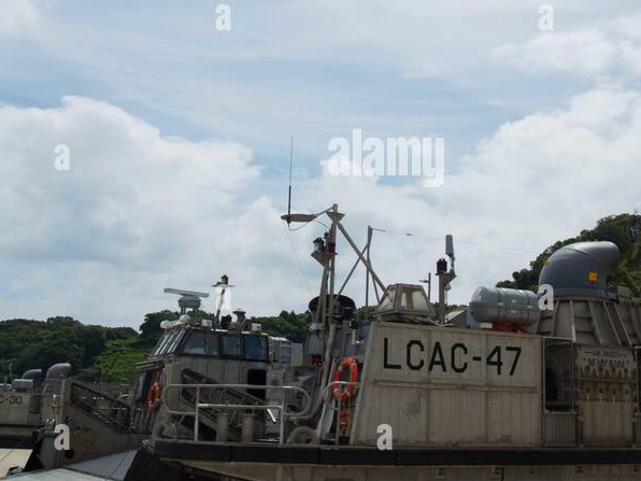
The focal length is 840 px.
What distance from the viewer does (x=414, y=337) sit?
36.7 feet

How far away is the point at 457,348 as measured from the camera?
1145cm

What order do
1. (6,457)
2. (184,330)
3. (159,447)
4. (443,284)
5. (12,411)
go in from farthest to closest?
(12,411) > (6,457) > (184,330) > (443,284) > (159,447)

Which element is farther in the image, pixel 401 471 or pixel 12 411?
pixel 12 411

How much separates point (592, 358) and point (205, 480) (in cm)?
598

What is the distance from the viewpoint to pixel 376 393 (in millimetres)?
10792

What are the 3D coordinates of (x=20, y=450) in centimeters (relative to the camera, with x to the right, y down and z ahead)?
(-1226, 863, 3631)

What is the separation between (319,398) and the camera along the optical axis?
1208 centimetres

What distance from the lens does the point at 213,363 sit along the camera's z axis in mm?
16627

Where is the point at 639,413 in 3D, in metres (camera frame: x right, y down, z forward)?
(4.99, 2.71, 12.96)

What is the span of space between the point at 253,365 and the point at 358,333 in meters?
4.36

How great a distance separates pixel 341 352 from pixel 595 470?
4.09 m

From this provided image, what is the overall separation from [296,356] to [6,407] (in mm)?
28420

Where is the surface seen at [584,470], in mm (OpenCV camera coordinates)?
(3819, 3322, 12051)

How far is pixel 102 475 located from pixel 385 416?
5523 mm

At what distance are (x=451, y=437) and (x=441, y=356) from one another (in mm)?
1062

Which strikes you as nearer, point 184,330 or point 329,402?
point 329,402

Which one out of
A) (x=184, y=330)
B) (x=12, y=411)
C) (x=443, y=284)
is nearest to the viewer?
(x=443, y=284)

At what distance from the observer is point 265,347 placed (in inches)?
701

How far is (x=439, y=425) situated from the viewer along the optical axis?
11.2 metres

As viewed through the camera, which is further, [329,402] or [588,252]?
[588,252]

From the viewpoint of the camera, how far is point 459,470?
11.1m

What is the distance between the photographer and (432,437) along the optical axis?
36.4ft
